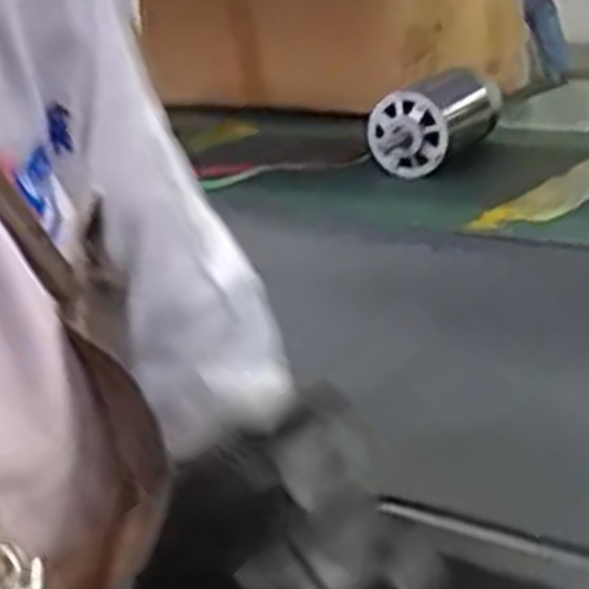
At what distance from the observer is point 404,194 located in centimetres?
100.6

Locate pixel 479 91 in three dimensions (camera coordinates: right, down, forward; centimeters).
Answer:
(19.1, -20.8, 107.8)

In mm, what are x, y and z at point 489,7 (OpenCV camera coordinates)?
(239, -350, 1282)

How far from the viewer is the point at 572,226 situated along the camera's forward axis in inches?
31.37

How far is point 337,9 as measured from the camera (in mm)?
1286

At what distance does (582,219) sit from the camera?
0.812 meters

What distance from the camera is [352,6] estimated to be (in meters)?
1.281

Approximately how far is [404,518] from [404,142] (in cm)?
62.7

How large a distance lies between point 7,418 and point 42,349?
17mm

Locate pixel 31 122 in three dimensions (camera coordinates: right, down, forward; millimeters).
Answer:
(-60, -39, 248)

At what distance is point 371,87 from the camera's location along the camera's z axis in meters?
1.279

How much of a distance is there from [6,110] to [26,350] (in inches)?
2.14

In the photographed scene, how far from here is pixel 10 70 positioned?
23.7 cm

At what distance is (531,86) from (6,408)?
1336 millimetres

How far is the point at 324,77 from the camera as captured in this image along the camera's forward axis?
51.05 inches

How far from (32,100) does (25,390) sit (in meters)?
0.067

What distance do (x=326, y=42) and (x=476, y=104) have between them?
0.269 m

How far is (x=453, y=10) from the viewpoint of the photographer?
50.12 inches
